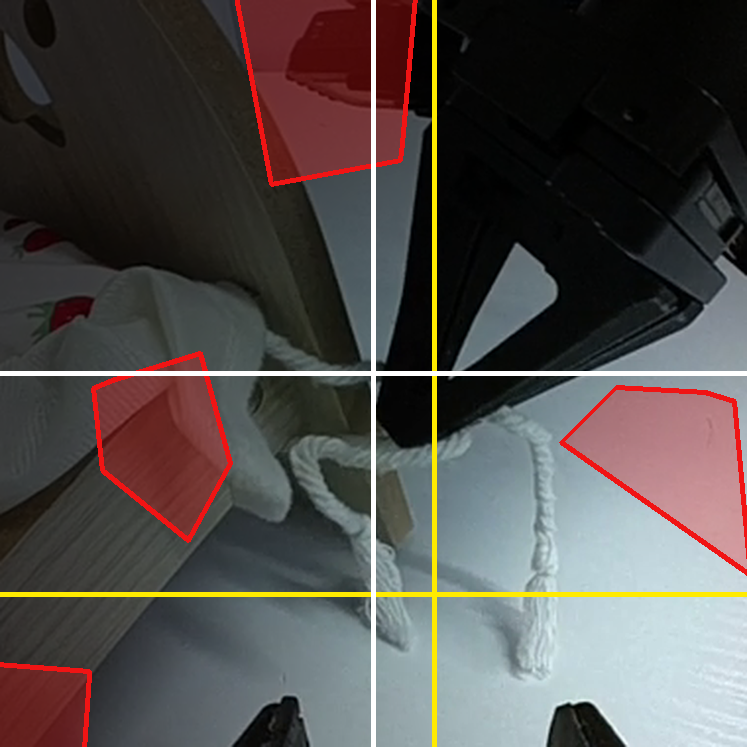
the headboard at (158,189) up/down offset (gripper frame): up by 69 millimetres
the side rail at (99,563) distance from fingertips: 91 millimetres
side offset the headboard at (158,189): left by 67 millimetres
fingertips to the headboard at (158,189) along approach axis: 95 millimetres
